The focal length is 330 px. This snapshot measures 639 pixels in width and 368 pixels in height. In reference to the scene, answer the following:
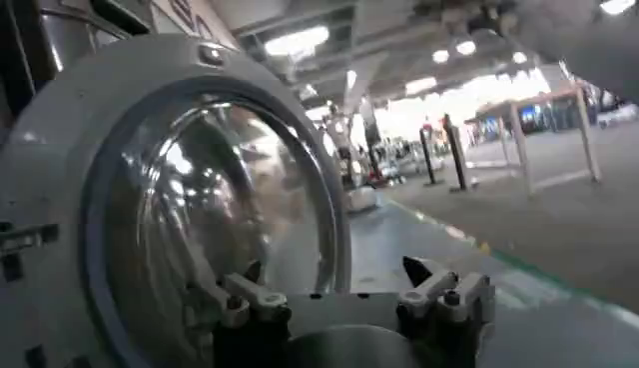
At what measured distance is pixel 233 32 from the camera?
5.968 metres

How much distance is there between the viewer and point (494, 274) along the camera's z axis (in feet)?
4.622

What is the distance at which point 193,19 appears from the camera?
3.735 meters
